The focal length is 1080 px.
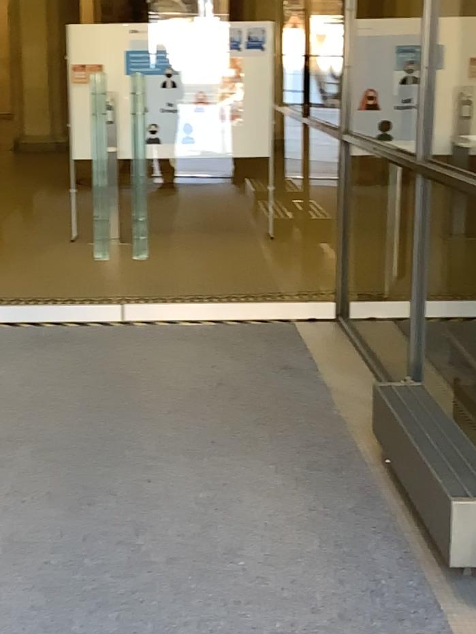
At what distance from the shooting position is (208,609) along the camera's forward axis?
3.17 m

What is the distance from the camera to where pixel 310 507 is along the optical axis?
3.90m

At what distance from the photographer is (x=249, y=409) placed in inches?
194

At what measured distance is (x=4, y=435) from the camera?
4.55 meters

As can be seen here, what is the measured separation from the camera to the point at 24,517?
377 cm

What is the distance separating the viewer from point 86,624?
307 centimetres

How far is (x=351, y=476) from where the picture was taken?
13.8ft
